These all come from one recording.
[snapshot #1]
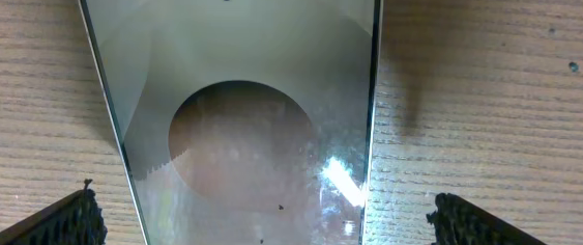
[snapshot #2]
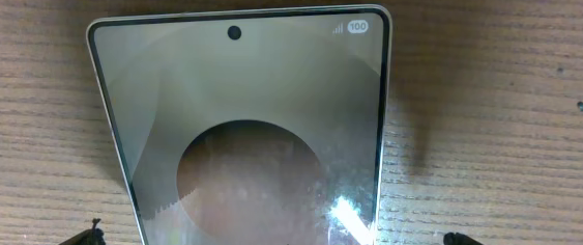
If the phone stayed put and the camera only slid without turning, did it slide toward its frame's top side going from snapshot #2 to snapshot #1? no
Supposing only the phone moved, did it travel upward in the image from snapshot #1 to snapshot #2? no
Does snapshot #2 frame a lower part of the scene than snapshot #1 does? no
